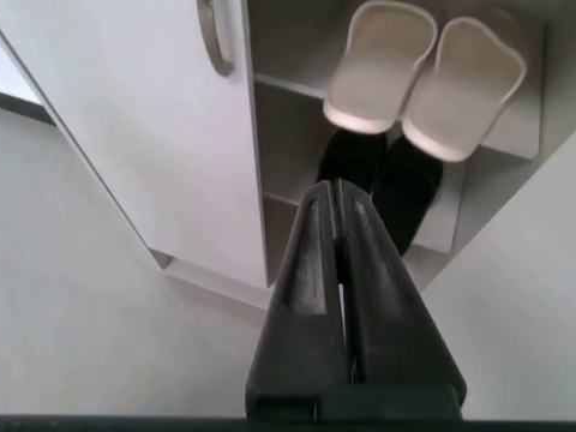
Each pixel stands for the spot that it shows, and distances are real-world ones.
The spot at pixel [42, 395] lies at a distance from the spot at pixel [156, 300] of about thirty centimetres.
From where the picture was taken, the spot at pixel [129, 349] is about ninety-two centimetres away.
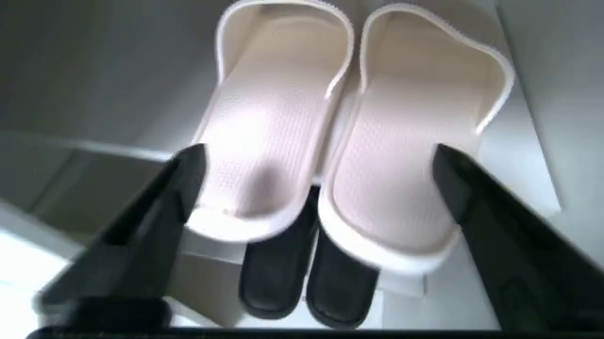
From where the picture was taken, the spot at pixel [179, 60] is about twenty-nine centimetres away.
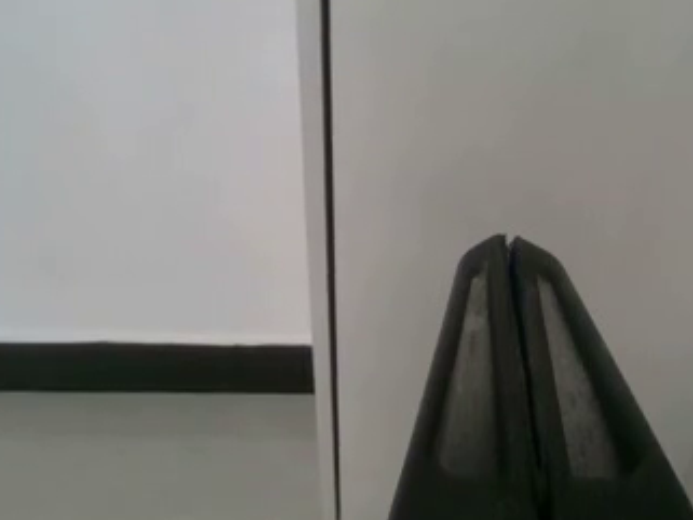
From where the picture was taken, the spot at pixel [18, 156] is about sixty-nine centimetres away.
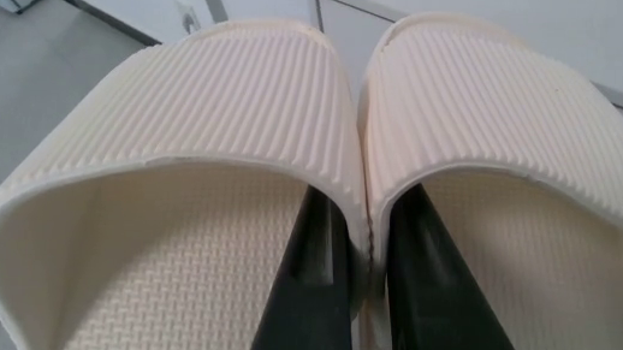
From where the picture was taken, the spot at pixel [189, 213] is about sixteen centimetres away.
